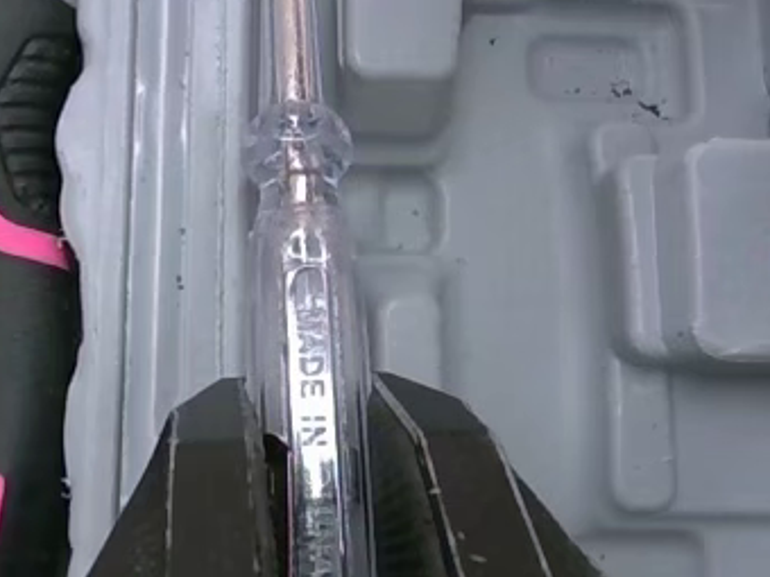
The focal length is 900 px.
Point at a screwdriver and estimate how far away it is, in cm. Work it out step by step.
Location: (306, 299)
Endpoints: (252, 289), (353, 283)
Apparent size = √((353 - 252)² + (289 - 283)²) = 101 px
Actual size ≈ 1.2 cm
Distance = focal length · actual size / apparent size = 900 · 1.2 / 101 = 10.7 cm
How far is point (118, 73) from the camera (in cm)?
11.9
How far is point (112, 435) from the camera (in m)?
0.113
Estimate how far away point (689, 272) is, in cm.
11.8
